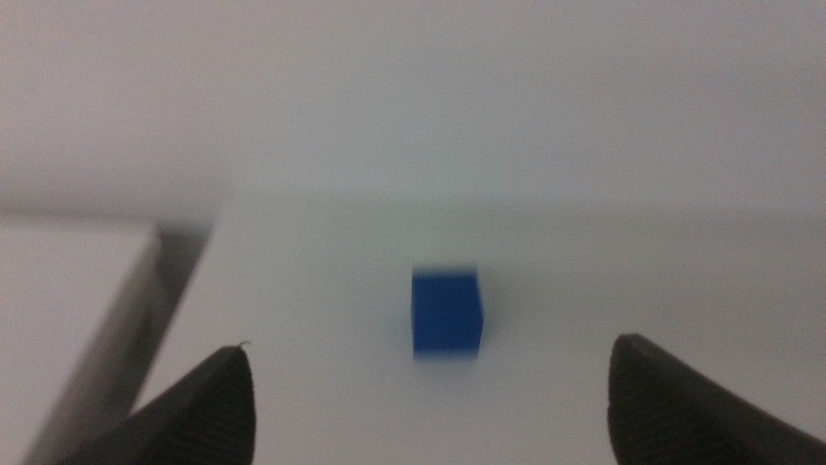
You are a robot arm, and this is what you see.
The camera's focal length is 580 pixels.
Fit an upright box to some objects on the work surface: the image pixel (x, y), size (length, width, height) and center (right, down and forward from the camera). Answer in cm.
- blue cube: [447, 311]; [5.4, 4.8, 5.3]; [2.4, 6.8, 44.5] cm

